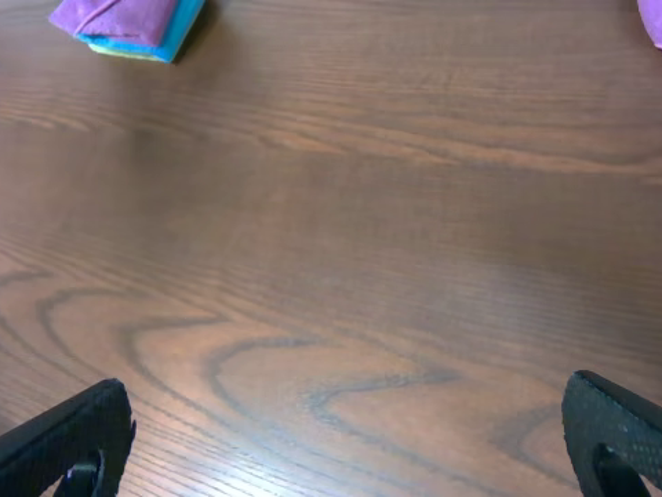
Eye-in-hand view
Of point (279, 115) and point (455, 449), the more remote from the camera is point (279, 115).
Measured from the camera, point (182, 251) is 437 mm away.
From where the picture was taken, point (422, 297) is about 353 mm away.
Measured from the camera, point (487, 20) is 453 mm away.
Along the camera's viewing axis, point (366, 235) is 389 mm out.
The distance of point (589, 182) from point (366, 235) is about 185 mm.
